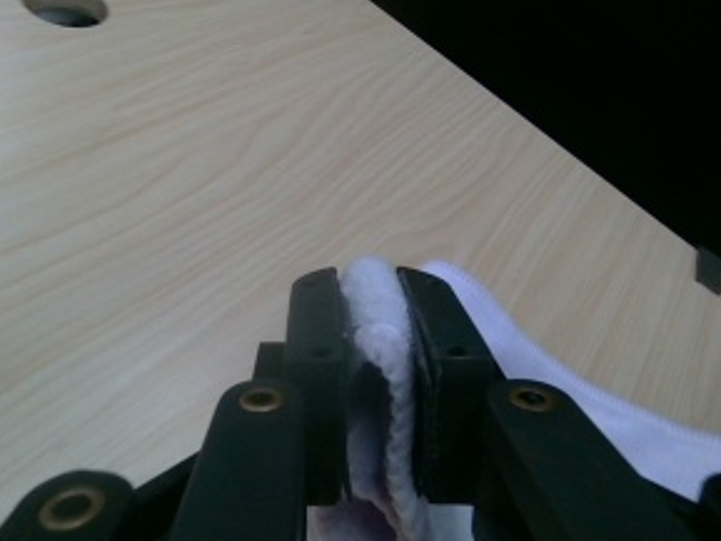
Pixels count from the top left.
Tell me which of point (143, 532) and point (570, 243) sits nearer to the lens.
Point (143, 532) sits closer.

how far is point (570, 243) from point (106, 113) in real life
That's roughly 30.3 centimetres.

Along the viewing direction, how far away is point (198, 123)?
About 30.5 centimetres.

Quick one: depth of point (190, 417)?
Depth: 20.6 centimetres.

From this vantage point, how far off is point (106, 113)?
The depth is 28.0 centimetres.

